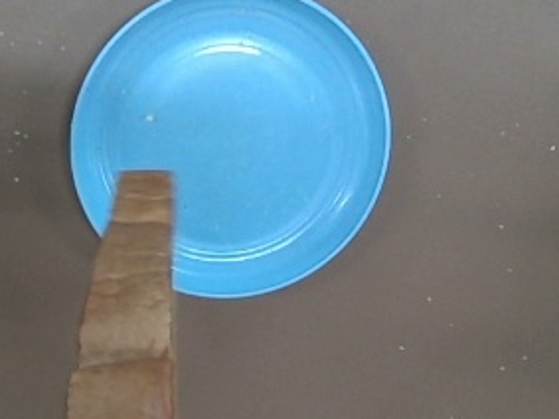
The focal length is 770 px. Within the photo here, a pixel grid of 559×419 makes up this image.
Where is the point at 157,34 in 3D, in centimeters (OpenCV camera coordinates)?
(-7.3, -10.4, 44.9)

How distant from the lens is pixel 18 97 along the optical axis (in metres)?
0.451

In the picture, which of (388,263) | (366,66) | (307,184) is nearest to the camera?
(366,66)

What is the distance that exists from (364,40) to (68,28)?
0.187m

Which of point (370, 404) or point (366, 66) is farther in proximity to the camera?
point (370, 404)

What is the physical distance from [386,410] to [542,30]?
0.289m

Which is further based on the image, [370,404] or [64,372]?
[370,404]

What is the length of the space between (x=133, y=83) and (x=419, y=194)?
0.212m

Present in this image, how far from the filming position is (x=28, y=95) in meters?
0.452

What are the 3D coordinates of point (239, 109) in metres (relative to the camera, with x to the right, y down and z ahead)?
(-0.026, -0.063, 0.483)

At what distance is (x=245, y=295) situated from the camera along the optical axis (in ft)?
1.662

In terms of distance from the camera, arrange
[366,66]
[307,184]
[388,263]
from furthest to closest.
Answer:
[388,263] > [307,184] > [366,66]

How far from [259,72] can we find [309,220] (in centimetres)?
10.4

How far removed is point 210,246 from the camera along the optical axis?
0.505 metres

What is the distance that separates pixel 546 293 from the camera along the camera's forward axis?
592 mm

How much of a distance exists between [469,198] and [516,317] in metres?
0.104

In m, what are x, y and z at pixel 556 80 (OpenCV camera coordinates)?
(0.183, -0.087, 0.541)

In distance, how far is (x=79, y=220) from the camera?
484mm

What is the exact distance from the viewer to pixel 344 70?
0.483 meters

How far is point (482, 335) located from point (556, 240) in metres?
0.086

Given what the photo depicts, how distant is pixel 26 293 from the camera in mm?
490

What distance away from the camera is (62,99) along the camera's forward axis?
0.458 metres
